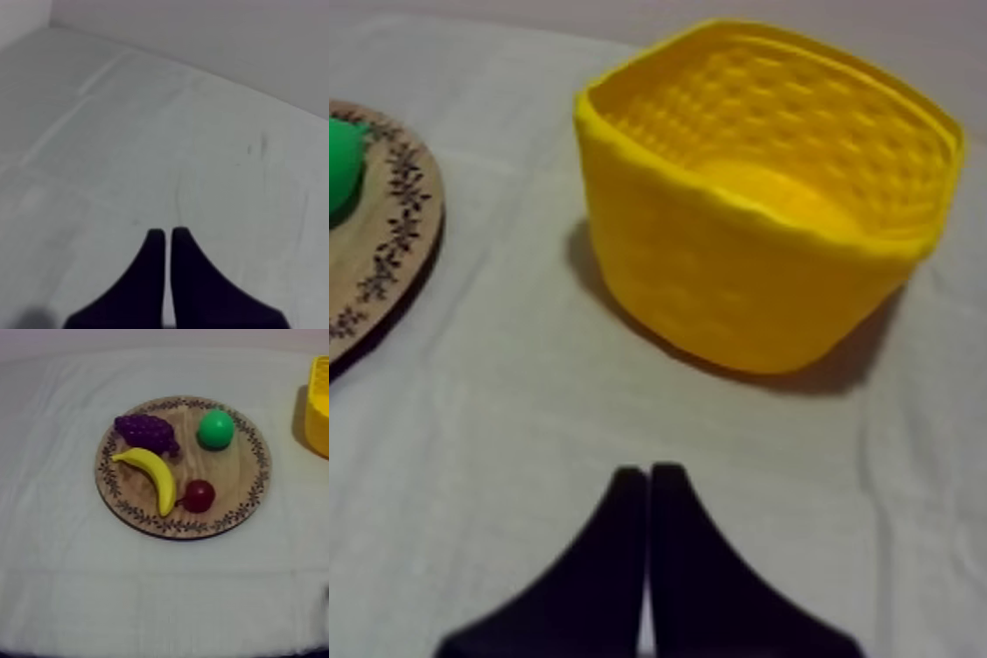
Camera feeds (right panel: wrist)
Q1. Exceeds 10 in in width: the basket at (767, 210)? Answer yes or no.
A1. no

Q2. what is distance between the board at (331, 306) and the basket at (767, 210)
(in inches)
A2. 8.6

Q3. What depth would a depth sensor at the camera report for the basket at (767, 210) (inches)?
A3. 10.3

